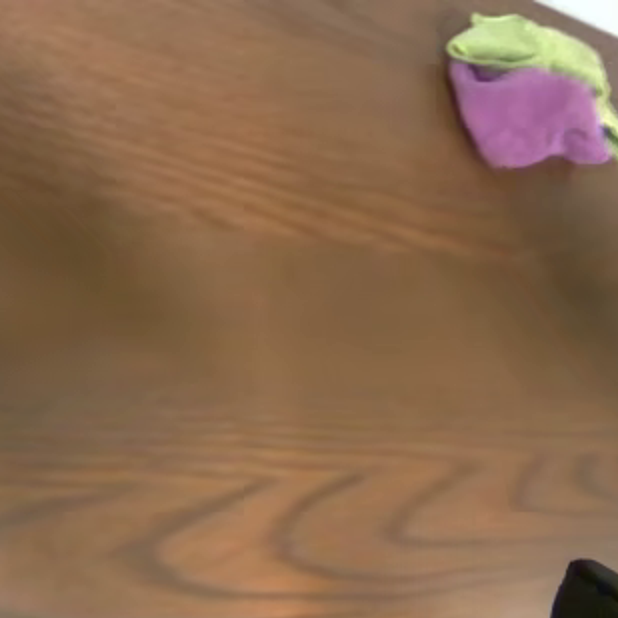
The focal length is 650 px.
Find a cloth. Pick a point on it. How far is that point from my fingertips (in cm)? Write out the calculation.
Where the fingertips would meet: at (242, 591), depth ≈ 9.5 cm
Cloth: at (527, 109), depth ≈ 60.6 cm
Ahead = object depth - fingertip depth = 60.6 - 9.5 = 51.1 cm
Right of the fingertips ≈ 26.1 cm
Down from the fingertips ≈ -27.1 cm
Distance = √(ahead² + right² + down²) = √(51.1² + 26.1² + (-27.1)²) = 63.5 cm
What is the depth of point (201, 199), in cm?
46.4
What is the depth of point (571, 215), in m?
0.688
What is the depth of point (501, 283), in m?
0.604
